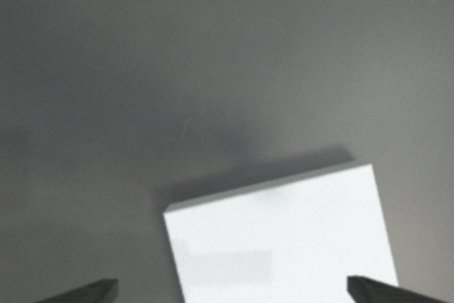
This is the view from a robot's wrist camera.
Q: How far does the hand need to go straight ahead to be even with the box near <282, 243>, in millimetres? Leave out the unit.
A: 60
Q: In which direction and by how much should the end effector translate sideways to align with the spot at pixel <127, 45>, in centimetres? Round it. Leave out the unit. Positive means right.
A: -6
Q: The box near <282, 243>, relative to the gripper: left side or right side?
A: right
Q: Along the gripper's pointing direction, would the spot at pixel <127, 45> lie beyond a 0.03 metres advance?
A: Yes.
